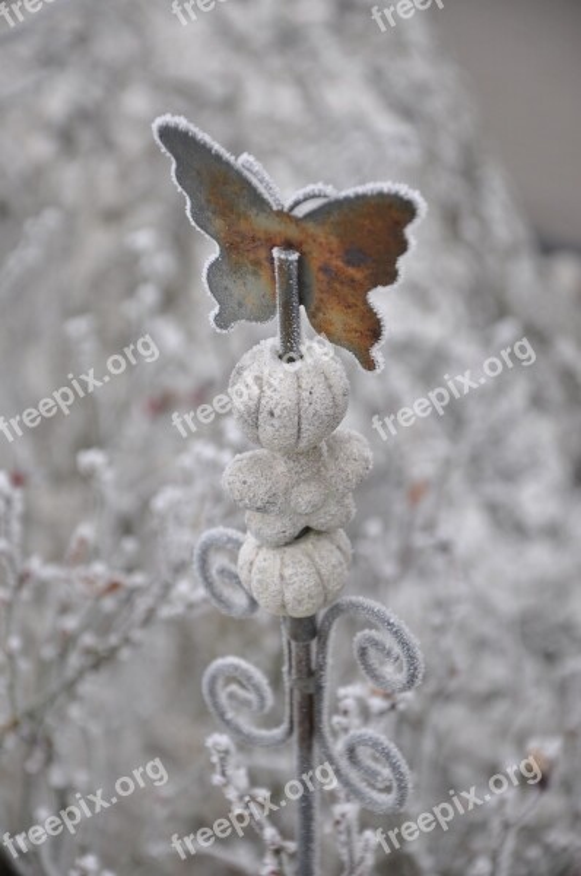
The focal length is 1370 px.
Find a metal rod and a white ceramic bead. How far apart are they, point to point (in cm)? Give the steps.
Metal rod: at (299, 624), depth ≈ 52.0 cm
White ceramic bead: at (298, 488), depth ≈ 49.2 cm
Offset in the image plane ≈ 5.2 cm
Depth offset = 52.0 - 49.2 = 2.8 cm
Distance = sqrt(offset in the image plane^2 + depth offset^2) = sqrt(5.2^2 + 2.8^2) = 5.9 cm
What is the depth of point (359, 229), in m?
0.45
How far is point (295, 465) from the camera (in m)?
0.49
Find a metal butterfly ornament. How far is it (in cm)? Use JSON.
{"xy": [302, 227], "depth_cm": 45.8}
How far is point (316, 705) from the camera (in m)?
0.54
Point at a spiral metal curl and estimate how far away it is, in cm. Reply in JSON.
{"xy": [378, 666], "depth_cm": 51.6}
